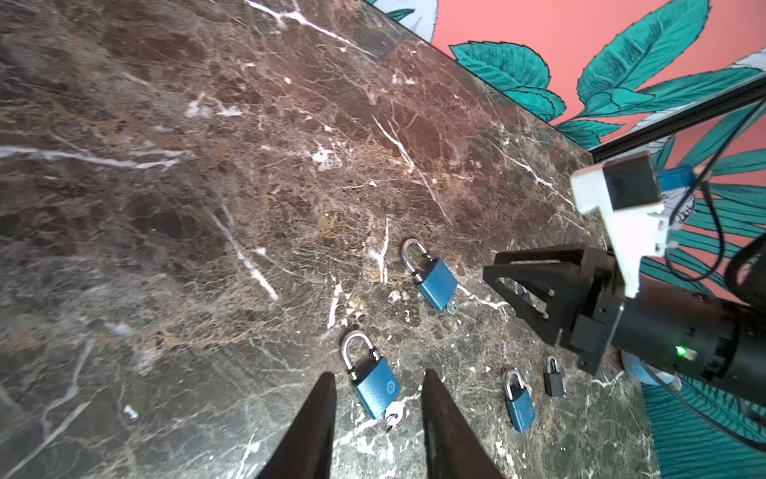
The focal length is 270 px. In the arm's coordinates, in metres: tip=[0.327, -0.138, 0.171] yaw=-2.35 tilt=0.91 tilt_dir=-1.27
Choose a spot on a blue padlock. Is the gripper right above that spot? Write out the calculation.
Blue padlock: pixel (437, 283)
Where the gripper would land: (272, 350)
Gap right in the image ~ 0.171 m
Gap up in the image ~ 0.060 m
Image right, in the arm's axes = (cos(yaw), sin(yaw)) = (cos(-2.35), sin(-2.35)) = (-0.703, -0.711)
Image up, in the arm's axes = (-sin(yaw), cos(yaw)) = (0.711, -0.703)
Move = gap right * image right + gap up * image up = 0.171 * (-0.703, -0.711) + 0.060 * (0.711, -0.703) = (-0.078, -0.164) m
Goal = tip + move = (0.327, -0.138) + (-0.078, -0.164) = (0.249, -0.302) m
Length of the move = sqrt((-0.078)**2 + (-0.164)**2) = 0.182 m
Lined up (within 0.02 m)? 0.182 >= 0.02, so no
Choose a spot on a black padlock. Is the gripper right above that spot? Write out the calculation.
Black padlock: pixel (554, 380)
Where the gripper would land: (272, 350)
Gap right in the image ~ 0.397 m
Gap up in the image ~ -0.056 m
Image right, in the arm's axes = (cos(yaw), sin(yaw)) = (cos(-2.35), sin(-2.35)) = (-0.703, -0.711)
Image up, in the arm's axes = (-sin(yaw), cos(yaw)) = (0.711, -0.703)
Move = gap right * image right + gap up * image up = 0.397 * (-0.703, -0.711) + (-0.056) * (0.711, -0.703) = (-0.319, -0.243) m
Goal = tip + move = (0.327, -0.138) + (-0.319, -0.243) = (0.008, -0.381) m
Length of the move = sqrt((-0.319)**2 + (-0.243)**2) = 0.401 m
Lined up (within 0.02 m)? 0.401 >= 0.02, so no
